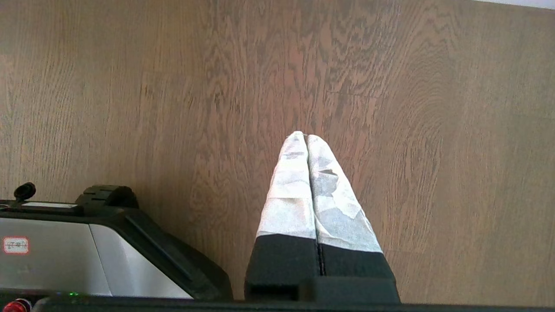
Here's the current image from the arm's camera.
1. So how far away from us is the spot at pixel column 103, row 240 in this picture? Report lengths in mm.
365
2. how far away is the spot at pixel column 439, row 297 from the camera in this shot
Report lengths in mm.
610
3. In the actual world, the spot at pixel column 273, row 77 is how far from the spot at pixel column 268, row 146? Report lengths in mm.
142
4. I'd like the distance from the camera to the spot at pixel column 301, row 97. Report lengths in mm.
577
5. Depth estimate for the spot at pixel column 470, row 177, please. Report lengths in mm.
592
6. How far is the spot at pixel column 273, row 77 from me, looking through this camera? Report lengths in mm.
574
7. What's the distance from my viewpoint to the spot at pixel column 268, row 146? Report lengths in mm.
585
